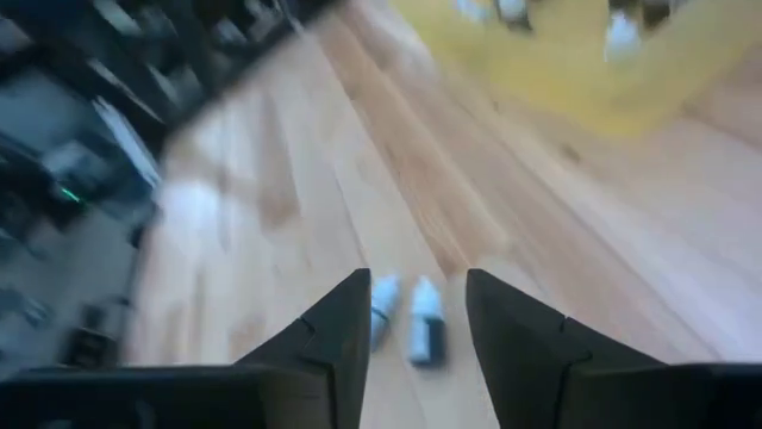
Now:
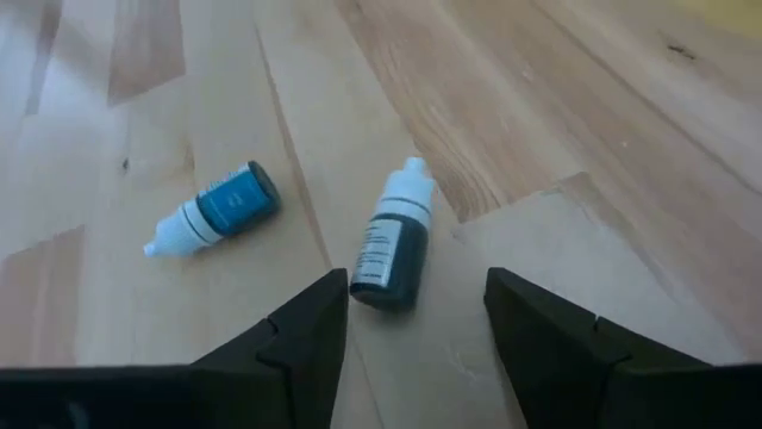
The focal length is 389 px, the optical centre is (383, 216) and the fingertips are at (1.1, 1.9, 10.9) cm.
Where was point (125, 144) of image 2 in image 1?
[274, 255]
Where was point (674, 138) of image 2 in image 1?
[563, 214]
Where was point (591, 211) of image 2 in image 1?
[515, 264]
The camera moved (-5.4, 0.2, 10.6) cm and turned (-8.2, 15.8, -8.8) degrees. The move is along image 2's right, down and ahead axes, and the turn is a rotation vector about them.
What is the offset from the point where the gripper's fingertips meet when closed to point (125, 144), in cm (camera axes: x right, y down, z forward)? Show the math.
In image 1: (274, 255)
Lens distortion: small
Corrected for the turn = (274, 255) rotated by (8.2, -15.8, 8.8) degrees = (145, 172)
Disparity in y = 172 - 144 = 28 px
Pixels from centre = 172 - 216 = -44 px
Depth = (focal length * move down - pixels from centre * move ahead) / disparity = (389 * 0.2 - (-44) * 10.6) / 28 = (77.8 - (-466.4)) / 28 = 544.2 / 28 = 19.4 cm
Right of the camera = (x - centre x) * depth / focal length = (125 - 383) * 19.4 / 389 = -12.9 cm
Down from the camera = (y - centre y) * depth / focal length = (144 - 216) * 19.4 / 389 = -3.6 cm
From the fingertips = (right, down, depth) - fingertips = (-12.9, -3.6, 19.4) - (1.1, 1.9, 10.9) = (-14.0, -5.5, 8.5) cm
Between the fingers? no
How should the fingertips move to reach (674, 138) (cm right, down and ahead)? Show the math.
In image 1: (563, 214)
Lens distortion: small
Corrected for the turn = (563, 214) rotated by (8.2, -15.8, 8.8) degrees = (448, 178)
Disparity in x = 448 - 674 = -226 px
Pixels from centre = 448 - 383 = 65 px
Depth = (focal length * move right - pixels from centre * move ahead) / disparity = (389 * (-5.4) - 65 * 10.6) / (-226) = (-2100.6 - 689) / (-226) = -2789.6 / (-226) = 12.3 cm
Right of the camera = (x - centre x) * depth / focal length = (674 - 383) * 12.3 / 389 = 9.2 cm
Down from the camera = (y - centre y) * depth / focal length = (138 - 216) * 12.3 / 389 = -2.5 cm
From the fingertips = (right, down, depth) - fingertips = (9.2, -2.5, 12.3) - (1.1, 1.9, 10.9) = (8.1, -4.4, 1.4) cm
Between the fingers? no
